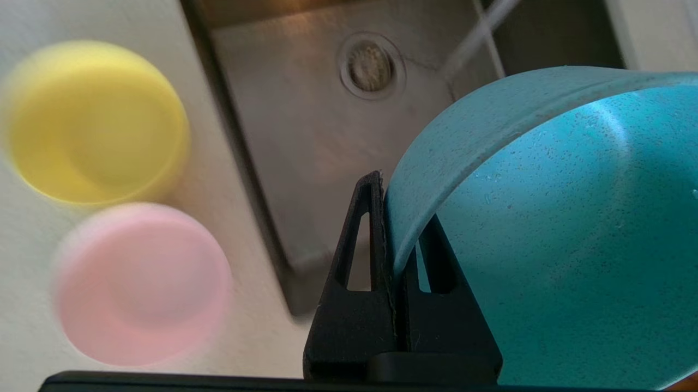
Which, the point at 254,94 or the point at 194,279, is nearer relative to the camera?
the point at 194,279

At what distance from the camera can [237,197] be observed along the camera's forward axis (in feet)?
1.07

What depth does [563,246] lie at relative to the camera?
0.495 feet

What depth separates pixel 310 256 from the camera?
552 mm

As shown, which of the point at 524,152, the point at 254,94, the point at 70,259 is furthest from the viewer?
the point at 254,94

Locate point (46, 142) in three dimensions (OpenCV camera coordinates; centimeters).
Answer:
(-22.7, -4.2, 26.6)

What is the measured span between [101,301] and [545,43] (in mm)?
664

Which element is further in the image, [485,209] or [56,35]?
[56,35]

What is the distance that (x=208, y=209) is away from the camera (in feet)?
1.05

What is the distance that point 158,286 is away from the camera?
297 mm

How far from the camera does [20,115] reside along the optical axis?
0.25 meters

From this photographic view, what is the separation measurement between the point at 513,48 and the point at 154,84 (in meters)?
0.58

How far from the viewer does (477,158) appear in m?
0.08

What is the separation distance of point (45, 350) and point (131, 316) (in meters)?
0.07

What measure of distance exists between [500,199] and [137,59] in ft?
0.91

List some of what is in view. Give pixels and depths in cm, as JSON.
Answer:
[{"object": "yellow bowl", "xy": [95, 123], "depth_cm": 29.6}]

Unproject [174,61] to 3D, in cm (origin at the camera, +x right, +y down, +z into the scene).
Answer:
(-15.7, -12.6, 32.4)

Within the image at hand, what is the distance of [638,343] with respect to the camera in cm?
12.5
